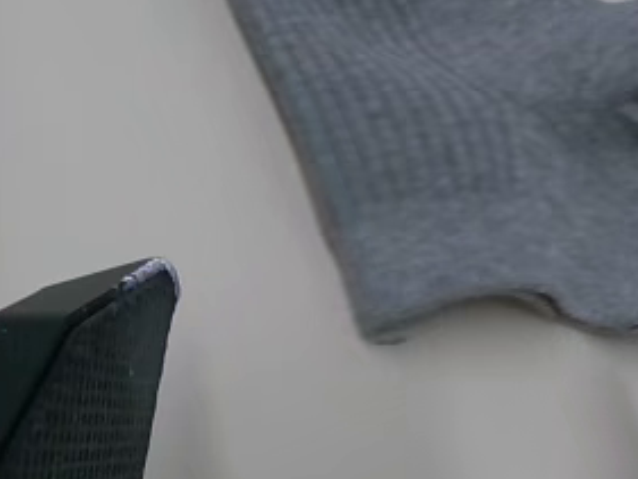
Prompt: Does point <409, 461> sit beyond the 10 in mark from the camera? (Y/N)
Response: N

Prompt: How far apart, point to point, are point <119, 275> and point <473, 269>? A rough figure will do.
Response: Roughly 8 cm in a straight line.

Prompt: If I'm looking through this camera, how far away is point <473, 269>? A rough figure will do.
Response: Looks like 15 cm.

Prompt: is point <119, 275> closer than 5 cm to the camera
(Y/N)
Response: N

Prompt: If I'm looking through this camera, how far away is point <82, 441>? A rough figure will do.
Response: Looks like 8 cm.

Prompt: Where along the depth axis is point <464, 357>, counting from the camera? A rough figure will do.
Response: Approximately 15 cm.

